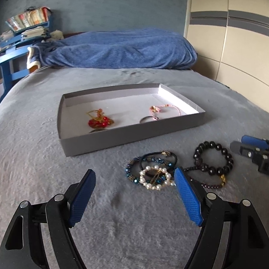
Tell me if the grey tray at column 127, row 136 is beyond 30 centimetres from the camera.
No.
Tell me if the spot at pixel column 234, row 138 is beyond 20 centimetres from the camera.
Yes.
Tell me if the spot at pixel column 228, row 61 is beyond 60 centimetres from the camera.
Yes.
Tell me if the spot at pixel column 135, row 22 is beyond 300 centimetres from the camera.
No.
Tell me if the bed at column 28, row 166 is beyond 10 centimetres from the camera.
Yes.
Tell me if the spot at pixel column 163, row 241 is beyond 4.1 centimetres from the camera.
Yes.
